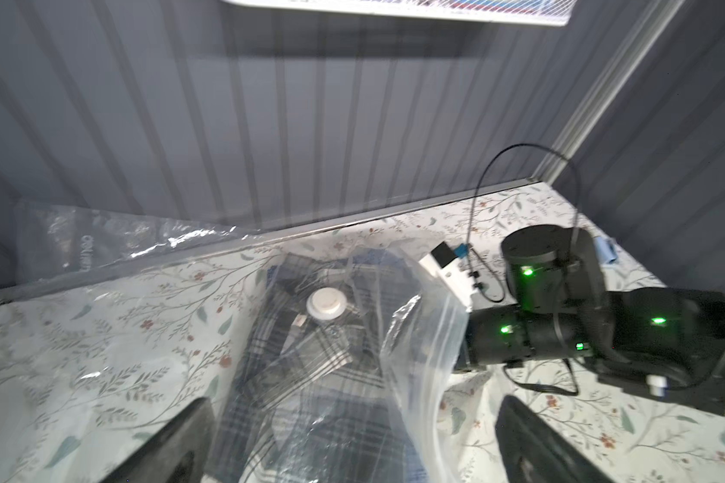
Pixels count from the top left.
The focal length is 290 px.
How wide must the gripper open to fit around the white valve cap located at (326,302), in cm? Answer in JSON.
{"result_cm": 5.4}

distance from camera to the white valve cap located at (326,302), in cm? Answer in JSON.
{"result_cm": 38.8}

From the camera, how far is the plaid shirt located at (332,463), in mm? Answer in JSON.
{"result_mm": 301}

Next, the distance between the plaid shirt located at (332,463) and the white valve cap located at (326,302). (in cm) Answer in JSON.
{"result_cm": 16.7}

